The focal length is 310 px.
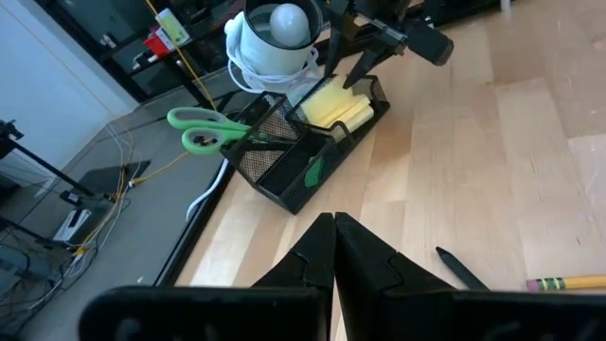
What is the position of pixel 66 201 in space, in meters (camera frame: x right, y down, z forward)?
(-2.287, 0.263, 2.903)

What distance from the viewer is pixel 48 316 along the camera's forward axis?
2.08 metres

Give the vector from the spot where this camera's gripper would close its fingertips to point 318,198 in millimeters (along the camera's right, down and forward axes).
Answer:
(6, 11, 267)

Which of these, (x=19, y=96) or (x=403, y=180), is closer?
(x=403, y=180)

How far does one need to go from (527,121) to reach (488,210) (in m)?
0.11

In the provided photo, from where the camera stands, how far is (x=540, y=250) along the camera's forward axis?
227 millimetres

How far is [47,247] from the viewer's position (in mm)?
2646

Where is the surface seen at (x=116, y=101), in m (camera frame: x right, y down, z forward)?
(-2.681, -1.022, 4.317)

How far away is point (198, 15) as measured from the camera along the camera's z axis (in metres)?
2.44

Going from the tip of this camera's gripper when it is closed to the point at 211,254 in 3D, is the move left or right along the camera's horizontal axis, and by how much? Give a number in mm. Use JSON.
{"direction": "left", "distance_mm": 134}

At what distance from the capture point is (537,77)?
33.8 centimetres

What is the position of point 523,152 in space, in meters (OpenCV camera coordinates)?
(0.205, -0.021, 0.287)

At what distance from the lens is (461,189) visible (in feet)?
0.95

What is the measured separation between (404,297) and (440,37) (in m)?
0.32

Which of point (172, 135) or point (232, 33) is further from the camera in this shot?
point (172, 135)

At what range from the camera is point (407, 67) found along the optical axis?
0.47m

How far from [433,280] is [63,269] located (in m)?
3.20

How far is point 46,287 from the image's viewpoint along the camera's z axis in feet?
7.70

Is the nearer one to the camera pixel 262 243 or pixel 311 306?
pixel 311 306

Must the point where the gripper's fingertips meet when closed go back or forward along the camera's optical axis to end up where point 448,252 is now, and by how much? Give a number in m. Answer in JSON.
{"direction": "forward", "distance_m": 0.144}

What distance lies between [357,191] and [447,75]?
0.702ft

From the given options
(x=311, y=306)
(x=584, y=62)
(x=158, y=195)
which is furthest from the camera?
(x=158, y=195)

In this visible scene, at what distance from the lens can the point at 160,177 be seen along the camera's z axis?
2.73m

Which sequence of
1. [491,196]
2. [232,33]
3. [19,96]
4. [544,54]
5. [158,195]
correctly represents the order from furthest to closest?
[19,96]
[158,195]
[232,33]
[544,54]
[491,196]

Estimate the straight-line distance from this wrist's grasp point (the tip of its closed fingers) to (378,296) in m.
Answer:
0.05

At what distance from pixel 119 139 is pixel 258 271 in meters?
4.49

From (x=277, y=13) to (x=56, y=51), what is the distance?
4.69 m
